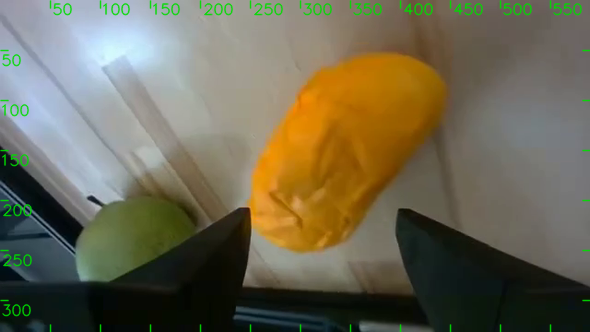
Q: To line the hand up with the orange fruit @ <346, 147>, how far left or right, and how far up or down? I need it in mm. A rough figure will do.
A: right 5 mm / up 29 mm
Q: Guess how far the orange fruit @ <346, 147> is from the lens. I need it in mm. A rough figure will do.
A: 95 mm
